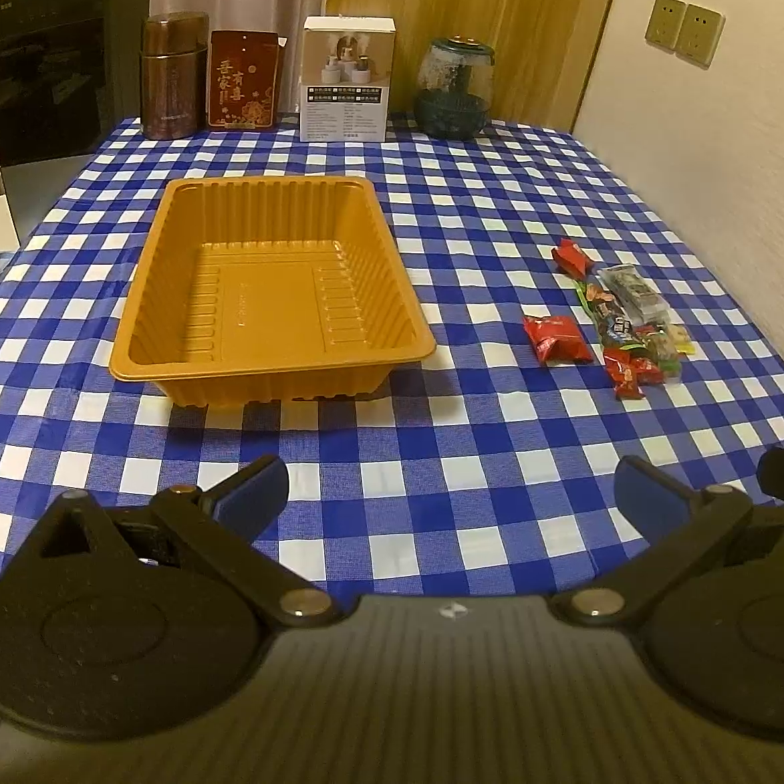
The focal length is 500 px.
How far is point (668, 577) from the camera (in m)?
0.063
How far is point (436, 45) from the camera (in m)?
0.685
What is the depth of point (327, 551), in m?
0.270
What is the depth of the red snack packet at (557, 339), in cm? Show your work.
Actual span ≈ 3.9 cm
Edge pixels: (556, 316), (559, 361)
Span in pixels = √((559 - 556)² + (361 - 316)²) = 45 px
Distance from the camera = focal length · actual span / span in pixels = 500 · 3.9 / 45 = 43.3 cm
